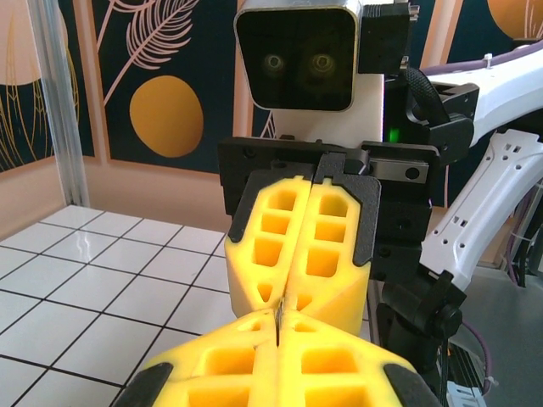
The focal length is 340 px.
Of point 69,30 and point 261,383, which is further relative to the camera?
point 69,30

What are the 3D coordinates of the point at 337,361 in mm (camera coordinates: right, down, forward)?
(15, 34, 73)

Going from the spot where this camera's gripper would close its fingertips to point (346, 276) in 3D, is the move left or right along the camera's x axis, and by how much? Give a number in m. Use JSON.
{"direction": "right", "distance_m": 0.023}

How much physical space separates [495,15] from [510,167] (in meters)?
0.35

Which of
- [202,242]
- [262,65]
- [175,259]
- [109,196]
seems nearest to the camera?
[262,65]

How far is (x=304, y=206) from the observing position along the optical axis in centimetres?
12.5

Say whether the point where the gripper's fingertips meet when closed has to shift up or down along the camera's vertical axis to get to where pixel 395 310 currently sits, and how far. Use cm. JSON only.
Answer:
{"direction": "down", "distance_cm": 9.8}

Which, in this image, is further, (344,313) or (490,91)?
(490,91)

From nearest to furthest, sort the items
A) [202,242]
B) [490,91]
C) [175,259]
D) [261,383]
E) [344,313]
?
1. [261,383]
2. [344,313]
3. [490,91]
4. [175,259]
5. [202,242]

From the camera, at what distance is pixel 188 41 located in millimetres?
678

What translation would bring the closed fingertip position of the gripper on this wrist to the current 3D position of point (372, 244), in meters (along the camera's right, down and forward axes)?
(0.033, -0.021, 0.018)

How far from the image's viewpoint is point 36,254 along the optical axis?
61.7 cm

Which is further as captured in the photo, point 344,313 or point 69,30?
point 69,30

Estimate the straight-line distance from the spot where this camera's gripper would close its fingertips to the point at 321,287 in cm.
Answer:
2.0

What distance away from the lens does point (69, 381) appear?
394mm

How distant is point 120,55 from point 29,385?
2.060ft

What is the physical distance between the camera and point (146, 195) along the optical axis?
82.9 cm

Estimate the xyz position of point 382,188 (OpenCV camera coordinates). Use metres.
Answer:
(0.053, -0.008, 0.158)

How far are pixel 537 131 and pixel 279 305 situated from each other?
419 mm

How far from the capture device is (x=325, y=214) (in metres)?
0.13

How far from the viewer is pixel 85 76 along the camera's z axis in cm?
74.9

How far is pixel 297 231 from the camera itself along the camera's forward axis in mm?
118

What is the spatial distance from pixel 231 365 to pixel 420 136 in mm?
204

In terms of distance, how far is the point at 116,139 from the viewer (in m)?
0.79

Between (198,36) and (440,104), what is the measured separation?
0.58 m

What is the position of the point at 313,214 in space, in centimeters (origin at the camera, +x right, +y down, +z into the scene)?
(1.6, 0.3, 12.2)

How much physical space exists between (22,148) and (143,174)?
0.25 m
